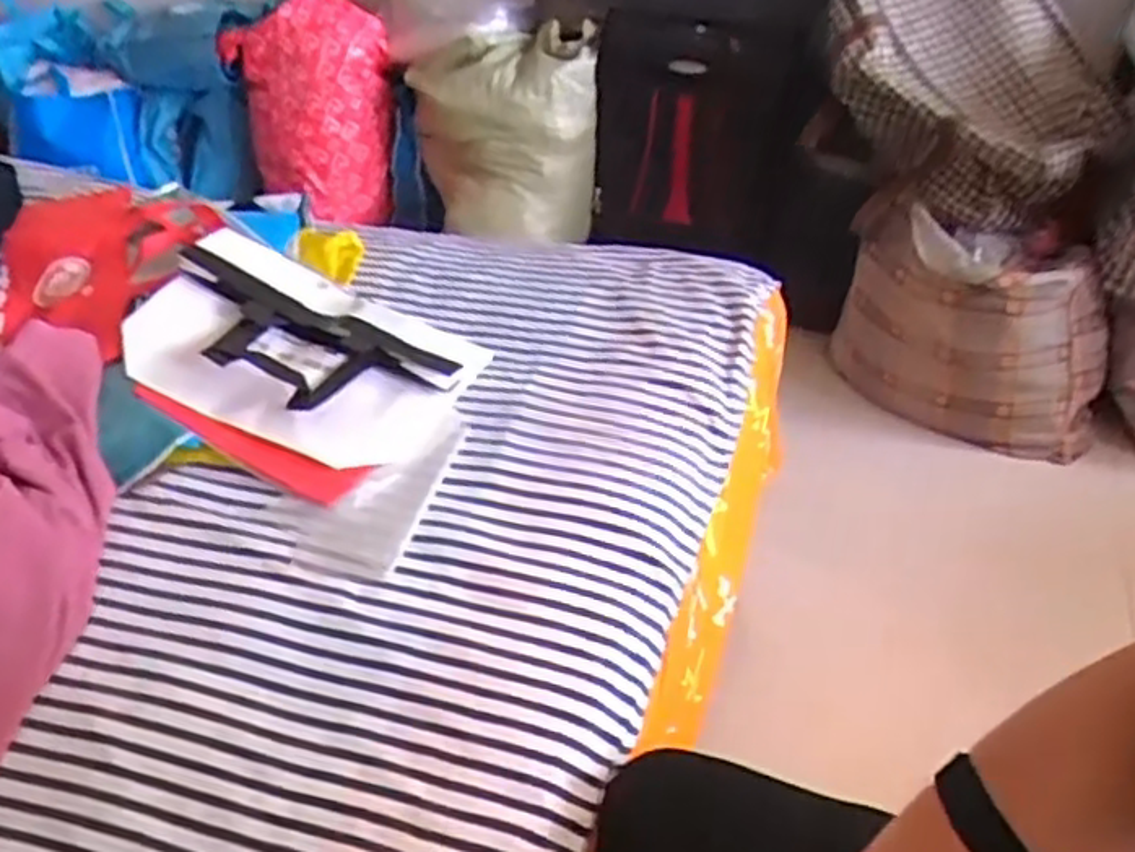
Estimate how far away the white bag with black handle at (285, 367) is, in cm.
103.3
